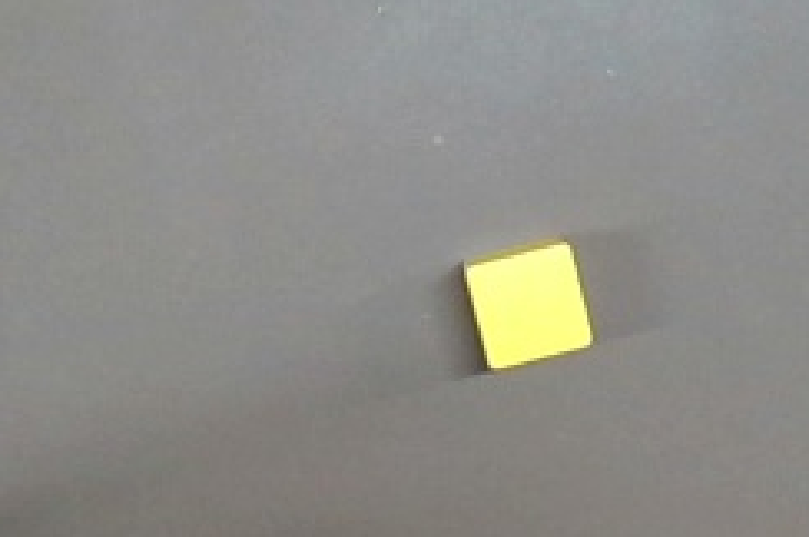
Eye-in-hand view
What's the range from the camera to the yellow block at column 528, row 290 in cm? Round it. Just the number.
61
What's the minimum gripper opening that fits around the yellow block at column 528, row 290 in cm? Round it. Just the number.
5
